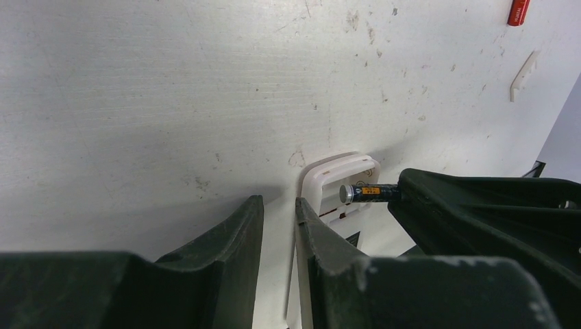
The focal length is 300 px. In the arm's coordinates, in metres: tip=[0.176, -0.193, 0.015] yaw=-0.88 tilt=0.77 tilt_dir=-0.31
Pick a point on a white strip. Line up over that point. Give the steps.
White strip: at (524, 74)
Going straight down, the gripper lands at: (269, 194)
Offset right in the picture ≈ 0.335 m
Offset up in the picture ≈ 0.023 m
Picture right, in the arm's axes = (cos(yaw), sin(yaw)) = (cos(-0.88), sin(-0.88)) = (0.637, -0.771)
Picture up, in the arm's axes = (-sin(yaw), cos(yaw)) = (0.771, 0.637)
Move = offset right × picture right + offset up × picture up = 0.335 × (0.637, -0.771) + 0.023 × (0.771, 0.637) = (0.231, -0.244) m
Goal = tip + move = (0.176, -0.193) + (0.231, -0.244) = (0.407, -0.437) m
Length of the move = √(0.231² + (-0.244)²) = 0.336 m
Lined up before the move (within 0.02 m)? 0.336 ≥ 0.02, so no
